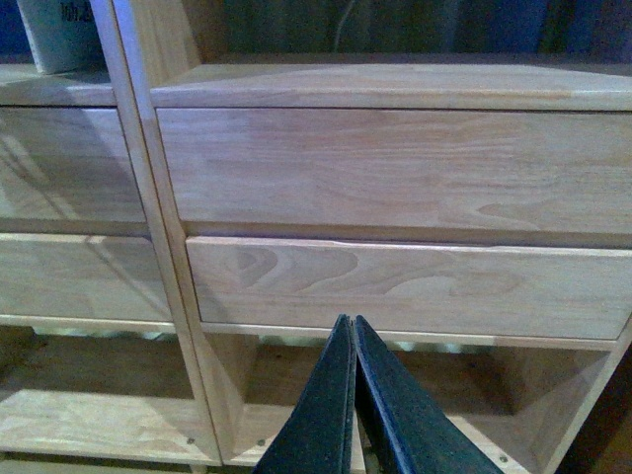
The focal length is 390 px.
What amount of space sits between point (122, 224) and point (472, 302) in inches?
17.77

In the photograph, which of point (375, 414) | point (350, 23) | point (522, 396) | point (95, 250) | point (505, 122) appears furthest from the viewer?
point (522, 396)

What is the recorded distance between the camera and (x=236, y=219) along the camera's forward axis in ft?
1.50

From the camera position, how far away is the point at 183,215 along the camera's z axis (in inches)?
18.20

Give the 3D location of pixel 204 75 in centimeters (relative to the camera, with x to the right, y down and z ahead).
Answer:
(-12.9, -19.2, 45.3)

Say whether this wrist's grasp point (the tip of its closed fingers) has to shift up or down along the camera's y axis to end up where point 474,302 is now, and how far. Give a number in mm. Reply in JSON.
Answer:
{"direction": "down", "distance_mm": 56}

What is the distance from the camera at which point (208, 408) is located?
2.150 ft

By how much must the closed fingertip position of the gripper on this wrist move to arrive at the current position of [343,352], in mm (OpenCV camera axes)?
(-2, 1, -18)

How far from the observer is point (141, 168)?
1.405 feet

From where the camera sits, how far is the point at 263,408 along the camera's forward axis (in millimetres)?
855

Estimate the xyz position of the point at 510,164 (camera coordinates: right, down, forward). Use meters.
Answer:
(0.199, -0.079, 0.401)

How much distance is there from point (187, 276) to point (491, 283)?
0.39m

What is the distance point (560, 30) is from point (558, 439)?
28.23 inches

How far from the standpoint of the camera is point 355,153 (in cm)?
40.5

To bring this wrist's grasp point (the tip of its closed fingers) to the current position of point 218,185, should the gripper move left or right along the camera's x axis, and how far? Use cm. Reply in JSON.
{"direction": "left", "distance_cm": 11.6}

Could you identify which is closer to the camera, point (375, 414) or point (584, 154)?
point (375, 414)

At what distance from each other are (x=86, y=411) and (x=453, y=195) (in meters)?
0.90

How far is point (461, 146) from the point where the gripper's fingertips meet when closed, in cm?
34.6

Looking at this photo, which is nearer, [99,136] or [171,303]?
[99,136]

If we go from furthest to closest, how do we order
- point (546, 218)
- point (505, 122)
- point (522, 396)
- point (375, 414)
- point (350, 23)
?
point (522, 396)
point (350, 23)
point (546, 218)
point (505, 122)
point (375, 414)

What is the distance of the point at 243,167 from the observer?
1.383ft

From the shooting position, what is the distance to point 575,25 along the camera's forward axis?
64.7 centimetres

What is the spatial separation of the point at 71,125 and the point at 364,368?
45.4cm

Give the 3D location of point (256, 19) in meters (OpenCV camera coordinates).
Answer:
(-0.109, -0.406, 0.712)

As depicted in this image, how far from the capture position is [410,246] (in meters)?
0.47

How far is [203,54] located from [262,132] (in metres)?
0.22

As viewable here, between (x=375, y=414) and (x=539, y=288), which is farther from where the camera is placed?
(x=539, y=288)
